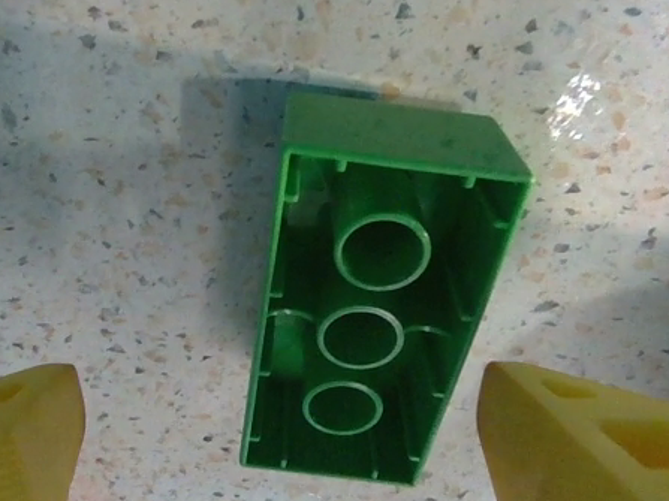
> In a straight line, how far is the upturned green brick near (382, 292) from the fingertips in mm? Tell me briefly.
The upturned green brick near (382, 292) lies roughly 24 millimetres from the fingertips.
